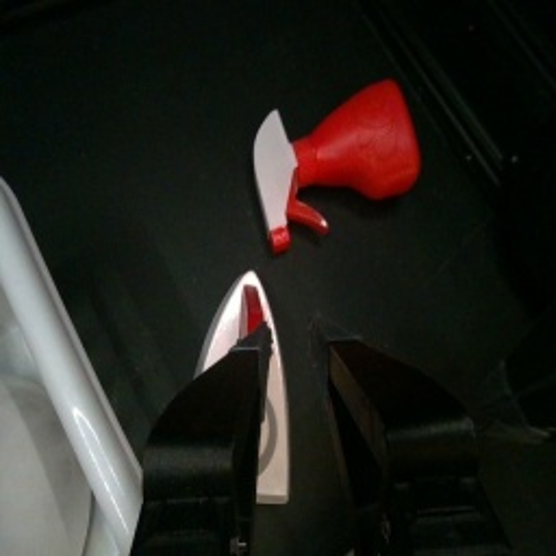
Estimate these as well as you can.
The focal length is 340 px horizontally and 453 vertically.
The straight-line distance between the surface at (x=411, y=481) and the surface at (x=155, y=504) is 53 mm.
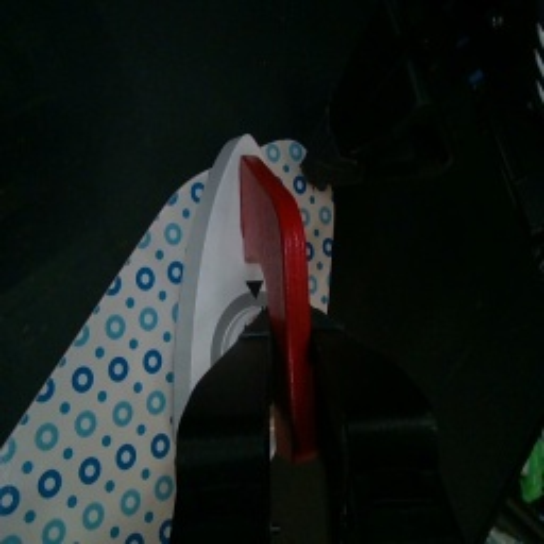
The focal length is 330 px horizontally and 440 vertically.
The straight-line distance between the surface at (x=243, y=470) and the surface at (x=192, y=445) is 11 mm.
